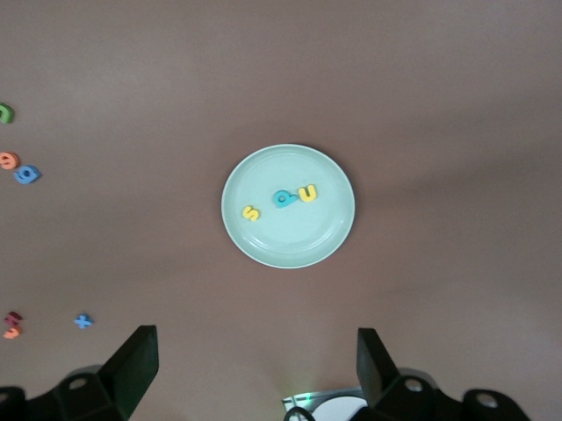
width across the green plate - 7.8 inches
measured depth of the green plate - 21.6 inches
